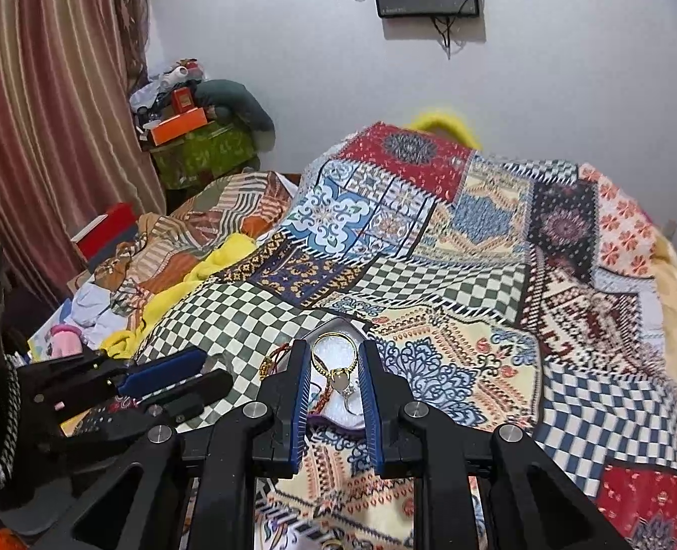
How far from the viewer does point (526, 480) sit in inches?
1.91

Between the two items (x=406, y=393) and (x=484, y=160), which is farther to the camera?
(x=484, y=160)

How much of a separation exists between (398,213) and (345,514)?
0.44 meters

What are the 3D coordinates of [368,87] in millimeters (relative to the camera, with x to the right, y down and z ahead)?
(140, -840, 1206)

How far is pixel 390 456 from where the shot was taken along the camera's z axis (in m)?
0.07

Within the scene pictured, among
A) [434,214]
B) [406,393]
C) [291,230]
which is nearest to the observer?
[406,393]

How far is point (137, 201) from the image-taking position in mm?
1506

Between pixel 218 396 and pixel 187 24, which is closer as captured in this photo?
pixel 218 396

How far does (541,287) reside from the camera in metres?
0.32

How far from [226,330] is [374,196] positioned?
13.10 inches

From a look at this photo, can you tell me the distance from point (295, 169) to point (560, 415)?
5.735 feet

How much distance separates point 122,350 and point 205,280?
0.904 ft

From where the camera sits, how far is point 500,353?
0.820 feet

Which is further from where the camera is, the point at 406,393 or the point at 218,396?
the point at 218,396

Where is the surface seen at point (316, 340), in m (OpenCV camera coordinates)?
(-0.020, 0.058, 0.272)

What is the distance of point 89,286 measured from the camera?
682mm

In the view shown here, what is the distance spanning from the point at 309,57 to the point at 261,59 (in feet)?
0.95

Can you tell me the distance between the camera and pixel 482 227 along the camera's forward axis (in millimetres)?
489

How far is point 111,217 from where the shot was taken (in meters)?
0.96

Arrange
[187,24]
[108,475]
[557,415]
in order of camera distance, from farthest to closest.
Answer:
[187,24], [557,415], [108,475]

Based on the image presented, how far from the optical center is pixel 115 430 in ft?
0.32

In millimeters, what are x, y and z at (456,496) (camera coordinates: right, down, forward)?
(25, 46, 49)

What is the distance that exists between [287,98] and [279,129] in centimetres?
20.2
